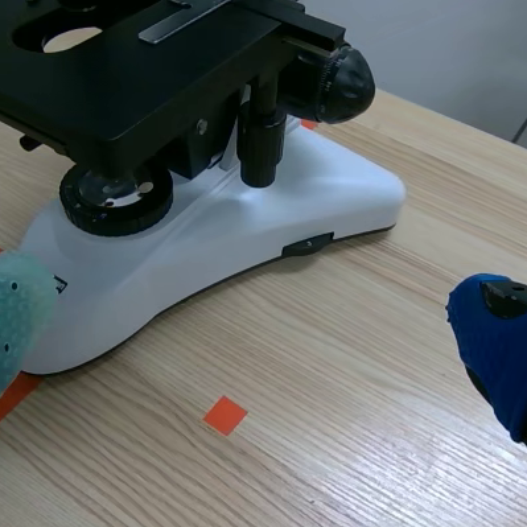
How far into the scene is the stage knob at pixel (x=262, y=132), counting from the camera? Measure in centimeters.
Approx. 28.1 centimeters
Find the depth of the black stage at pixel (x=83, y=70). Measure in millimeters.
Approx. 199 millimeters
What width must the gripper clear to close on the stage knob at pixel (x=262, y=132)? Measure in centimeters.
Approx. 2.5 centimeters
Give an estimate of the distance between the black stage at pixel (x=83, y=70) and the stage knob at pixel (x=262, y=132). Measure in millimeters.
Approx. 105 millimeters
